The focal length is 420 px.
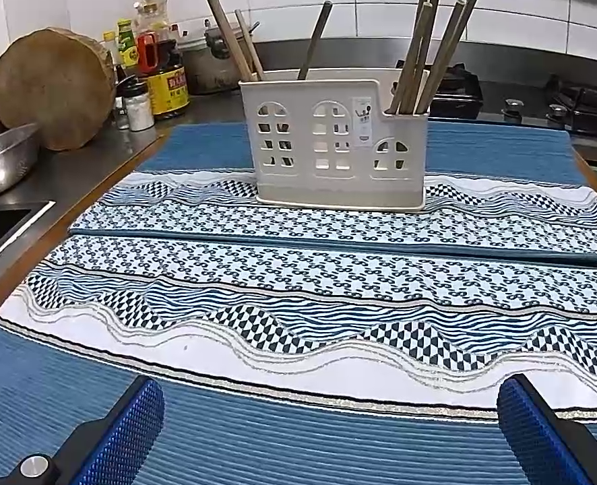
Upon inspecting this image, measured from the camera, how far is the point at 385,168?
0.42 metres

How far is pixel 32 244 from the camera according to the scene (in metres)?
0.51

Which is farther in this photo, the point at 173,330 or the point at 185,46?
the point at 185,46

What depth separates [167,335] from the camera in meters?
0.32

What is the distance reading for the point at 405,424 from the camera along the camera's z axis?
0.23 metres

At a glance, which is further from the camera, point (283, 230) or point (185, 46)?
point (185, 46)

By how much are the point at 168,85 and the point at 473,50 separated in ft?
2.79

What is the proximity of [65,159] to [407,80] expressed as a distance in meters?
0.79

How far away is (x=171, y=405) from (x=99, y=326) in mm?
120

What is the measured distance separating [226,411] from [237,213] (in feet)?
0.83

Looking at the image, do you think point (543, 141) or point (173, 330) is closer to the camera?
point (173, 330)

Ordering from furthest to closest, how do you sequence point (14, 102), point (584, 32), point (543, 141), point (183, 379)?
point (584, 32) → point (14, 102) → point (543, 141) → point (183, 379)

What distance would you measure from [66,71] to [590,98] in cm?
124.2

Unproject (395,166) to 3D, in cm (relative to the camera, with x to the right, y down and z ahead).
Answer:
(9.8, -7.9, 41.4)

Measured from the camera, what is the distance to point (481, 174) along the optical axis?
1.629ft

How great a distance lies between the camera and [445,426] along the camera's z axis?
228mm

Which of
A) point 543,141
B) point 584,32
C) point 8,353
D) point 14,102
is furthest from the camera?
point 584,32

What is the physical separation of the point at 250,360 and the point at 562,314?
250mm

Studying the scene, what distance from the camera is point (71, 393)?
0.28 metres

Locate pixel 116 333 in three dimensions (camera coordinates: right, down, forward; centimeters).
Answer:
(-15.7, 7.6, 32.8)

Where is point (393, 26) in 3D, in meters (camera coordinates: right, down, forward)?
(0.270, -0.645, 1.093)

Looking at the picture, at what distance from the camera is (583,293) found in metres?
0.30

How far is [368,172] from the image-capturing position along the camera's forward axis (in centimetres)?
42.3
